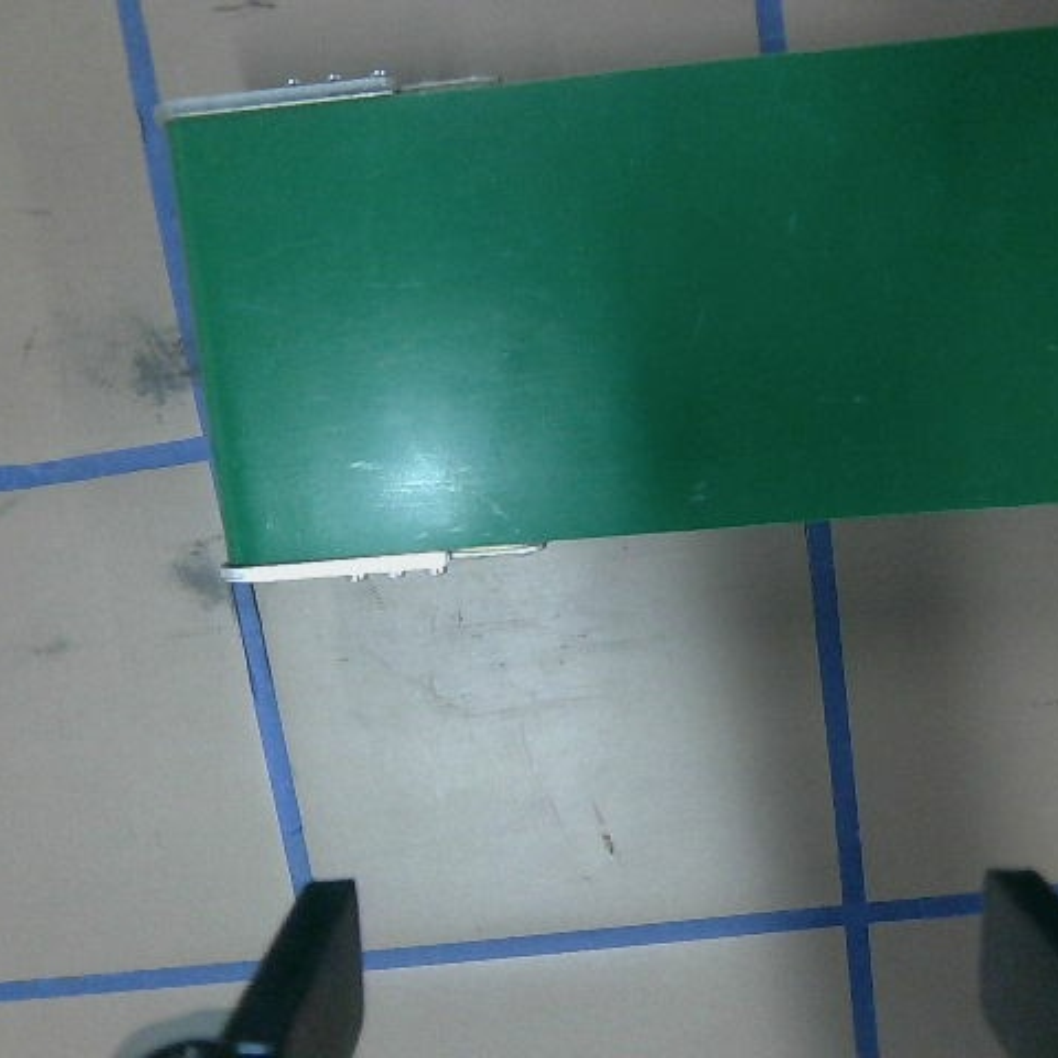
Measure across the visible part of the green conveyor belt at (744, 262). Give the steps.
True size ~ 14.9 cm
Edge pixels: (724, 62), (770, 520)
Apparent size = sqrt((770 - 724)**2 + (520 - 62)**2) = 460 px
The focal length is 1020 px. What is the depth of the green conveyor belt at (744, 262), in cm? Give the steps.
Distance from the camera = focal length * true size / apparent size = 1020 * 14.9 / 460 = 33.0 cm
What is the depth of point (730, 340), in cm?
34.0
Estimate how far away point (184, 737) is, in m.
0.447
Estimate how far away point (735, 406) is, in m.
0.342
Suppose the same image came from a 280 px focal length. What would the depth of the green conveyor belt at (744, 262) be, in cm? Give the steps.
Distance from the camera = focal length * true size / apparent size = 280 * 14.9 / 460 = 9.1 cm
